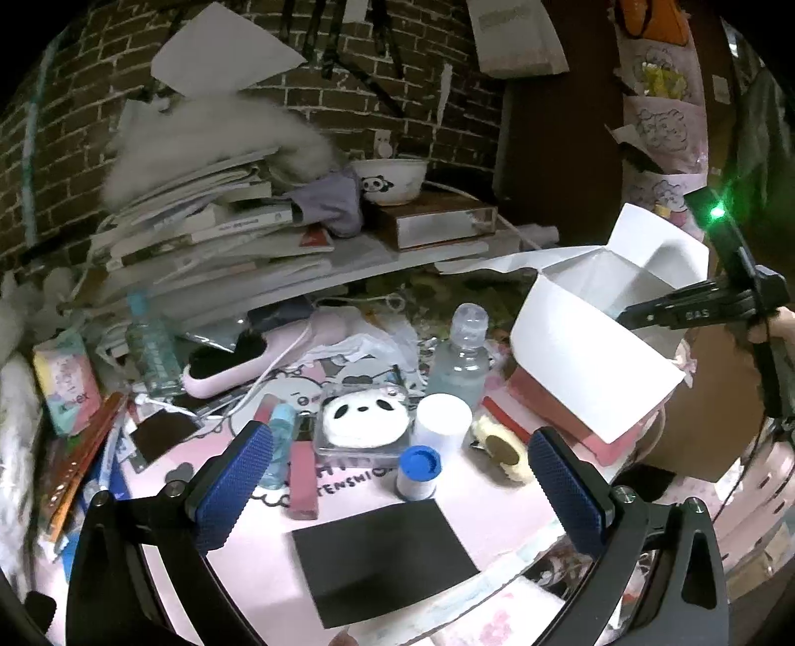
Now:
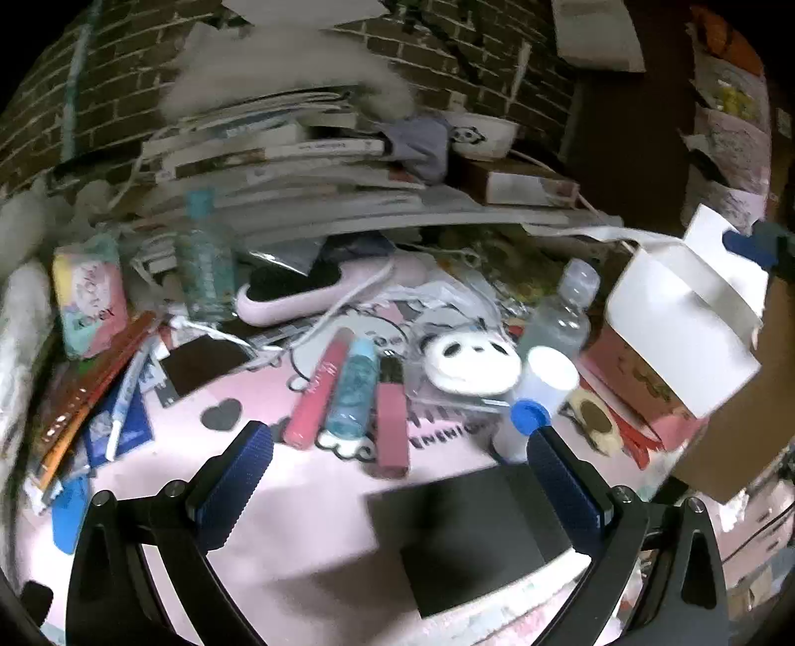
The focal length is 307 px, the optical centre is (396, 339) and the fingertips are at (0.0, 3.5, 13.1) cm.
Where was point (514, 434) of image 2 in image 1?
[408, 477]
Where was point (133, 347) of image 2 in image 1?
[108, 423]
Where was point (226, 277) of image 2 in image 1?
[171, 359]
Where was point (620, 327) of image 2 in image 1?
[524, 360]
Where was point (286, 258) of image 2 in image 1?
[217, 337]
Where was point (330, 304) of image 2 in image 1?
[260, 371]
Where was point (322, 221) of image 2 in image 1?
[242, 299]
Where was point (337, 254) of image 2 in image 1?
[263, 324]
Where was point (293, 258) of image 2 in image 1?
[222, 337]
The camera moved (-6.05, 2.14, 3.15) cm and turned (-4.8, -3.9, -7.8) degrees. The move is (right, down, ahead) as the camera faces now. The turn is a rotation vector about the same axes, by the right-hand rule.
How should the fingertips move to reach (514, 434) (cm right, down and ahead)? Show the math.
In image 1: (408, 477)
Lens distortion: too large to triangulate
Depth ≈ 16.6 cm
Right of the camera ≈ 7.0 cm
Down from the camera ≈ 5.7 cm
From the fingertips = (right, down, depth) - fingertips = (7.0, 5.7, 16.6) - (0.0, 3.5, 13.1) = (7.0, 2.2, 3.5) cm
Would the fingertips close on that exact spot? no
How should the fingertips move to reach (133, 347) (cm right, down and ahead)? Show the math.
In image 1: (108, 423)
Lens distortion: too large to triangulate
Depth ≈ 17.1 cm
Right of the camera ≈ -20.3 cm
Down from the camera ≈ 0.6 cm
From the fingertips = (right, down, depth) - fingertips = (-20.3, 0.6, 17.1) - (0.0, 3.5, 13.1) = (-20.3, -2.9, 4.0) cm
Would the fingertips close on that exact spot? no
